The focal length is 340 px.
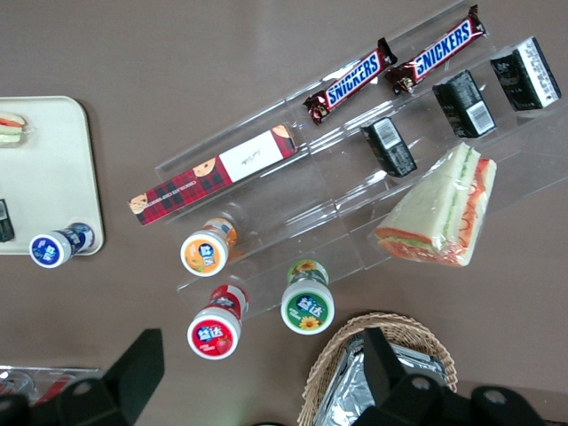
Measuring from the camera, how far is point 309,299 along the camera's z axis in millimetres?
346

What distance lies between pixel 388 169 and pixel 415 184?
3.8 cm

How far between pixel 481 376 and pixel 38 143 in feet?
2.851

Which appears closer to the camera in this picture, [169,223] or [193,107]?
[193,107]

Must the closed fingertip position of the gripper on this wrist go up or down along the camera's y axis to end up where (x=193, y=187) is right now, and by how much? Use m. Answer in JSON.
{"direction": "up", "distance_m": 0.087}

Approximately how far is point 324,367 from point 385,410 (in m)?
0.546

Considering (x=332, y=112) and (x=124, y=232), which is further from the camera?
(x=124, y=232)

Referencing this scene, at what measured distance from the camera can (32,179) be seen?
0.578 m

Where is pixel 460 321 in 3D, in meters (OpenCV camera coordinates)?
(0.299, 0.188, 0.590)

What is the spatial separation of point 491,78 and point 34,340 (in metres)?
0.906

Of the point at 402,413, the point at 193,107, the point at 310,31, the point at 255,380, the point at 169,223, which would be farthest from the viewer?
the point at 255,380

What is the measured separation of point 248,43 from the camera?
0.509m

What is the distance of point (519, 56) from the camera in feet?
1.188

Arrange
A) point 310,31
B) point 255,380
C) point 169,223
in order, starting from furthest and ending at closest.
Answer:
1. point 255,380
2. point 169,223
3. point 310,31

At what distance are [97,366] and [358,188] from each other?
23.66 inches

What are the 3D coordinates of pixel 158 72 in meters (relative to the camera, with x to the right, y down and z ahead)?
(-0.201, -0.219, 0.526)

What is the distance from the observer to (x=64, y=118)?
1.801 feet

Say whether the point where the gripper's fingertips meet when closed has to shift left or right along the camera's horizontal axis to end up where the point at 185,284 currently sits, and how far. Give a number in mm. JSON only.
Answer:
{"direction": "left", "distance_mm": 124}

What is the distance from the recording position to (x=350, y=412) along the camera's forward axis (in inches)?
21.49

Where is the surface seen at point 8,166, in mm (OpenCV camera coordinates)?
(-475, -80, 575)

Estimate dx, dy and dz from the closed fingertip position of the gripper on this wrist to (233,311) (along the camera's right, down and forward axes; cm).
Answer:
(-5.1, 5.6, 22.8)

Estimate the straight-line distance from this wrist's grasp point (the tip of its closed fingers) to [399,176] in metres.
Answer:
0.300

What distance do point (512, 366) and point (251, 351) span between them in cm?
46.8

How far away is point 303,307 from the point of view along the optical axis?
0.347 m

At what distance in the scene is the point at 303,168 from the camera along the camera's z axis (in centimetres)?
54.5

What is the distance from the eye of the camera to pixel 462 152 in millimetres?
368
